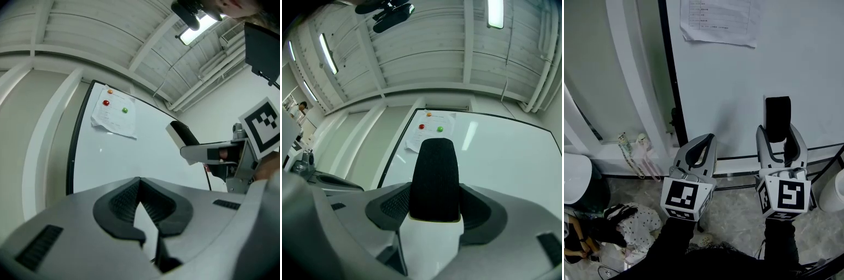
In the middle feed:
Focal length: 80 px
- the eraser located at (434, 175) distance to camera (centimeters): 9.3
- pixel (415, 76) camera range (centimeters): 141.2
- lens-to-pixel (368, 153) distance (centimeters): 116.5
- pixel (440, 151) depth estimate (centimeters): 10.8
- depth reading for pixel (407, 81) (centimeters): 154.4
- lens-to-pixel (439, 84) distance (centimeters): 123.5
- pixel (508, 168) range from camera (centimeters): 21.5
